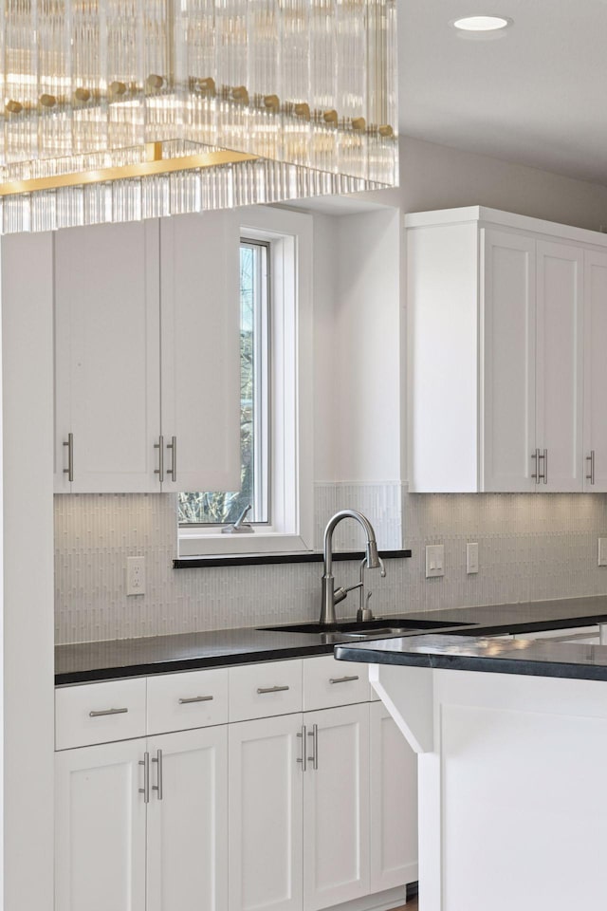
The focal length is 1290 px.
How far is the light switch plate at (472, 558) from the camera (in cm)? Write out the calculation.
Edges: (472, 542), (472, 575)
Real size: about 13.4 cm
Apparent size = 575 - 542 = 33 px
Depth = focal length * real size / apparent size = 1290 * 13.4 / 33 = 523.8 cm
